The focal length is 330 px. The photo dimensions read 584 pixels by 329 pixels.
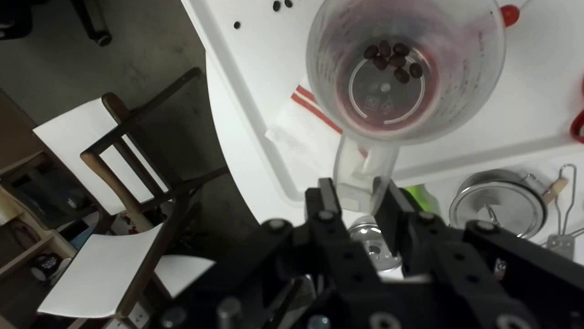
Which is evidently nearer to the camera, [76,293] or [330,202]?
[330,202]

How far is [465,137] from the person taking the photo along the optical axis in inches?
16.76

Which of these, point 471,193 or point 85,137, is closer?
point 471,193

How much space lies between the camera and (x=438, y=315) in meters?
0.086

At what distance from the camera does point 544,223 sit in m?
0.415

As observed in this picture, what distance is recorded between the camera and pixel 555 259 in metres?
0.106

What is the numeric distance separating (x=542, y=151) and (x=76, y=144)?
1452mm

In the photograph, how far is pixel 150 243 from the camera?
1.206 metres

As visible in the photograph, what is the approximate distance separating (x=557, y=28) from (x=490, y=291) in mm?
380

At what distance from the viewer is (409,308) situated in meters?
0.088

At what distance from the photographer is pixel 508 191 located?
41.6 cm

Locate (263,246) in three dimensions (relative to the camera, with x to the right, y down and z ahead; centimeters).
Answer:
(-0.9, 2.6, 10.9)

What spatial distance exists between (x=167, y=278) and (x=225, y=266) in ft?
5.348

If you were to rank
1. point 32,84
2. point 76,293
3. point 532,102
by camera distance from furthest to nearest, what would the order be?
point 32,84
point 76,293
point 532,102

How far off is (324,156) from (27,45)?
2.000 metres

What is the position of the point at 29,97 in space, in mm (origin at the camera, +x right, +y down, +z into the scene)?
(-1531, -398, 1945)

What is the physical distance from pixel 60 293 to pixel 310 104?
3.955ft

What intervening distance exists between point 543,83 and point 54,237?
1.991 metres

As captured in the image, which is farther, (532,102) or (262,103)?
(262,103)

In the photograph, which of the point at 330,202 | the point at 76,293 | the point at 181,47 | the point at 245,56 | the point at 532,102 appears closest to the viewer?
the point at 330,202

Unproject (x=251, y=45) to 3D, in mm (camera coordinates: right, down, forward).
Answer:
(-57, -166, 460)

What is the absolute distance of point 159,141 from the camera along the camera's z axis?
1.777 metres

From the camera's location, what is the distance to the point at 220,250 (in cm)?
204.6
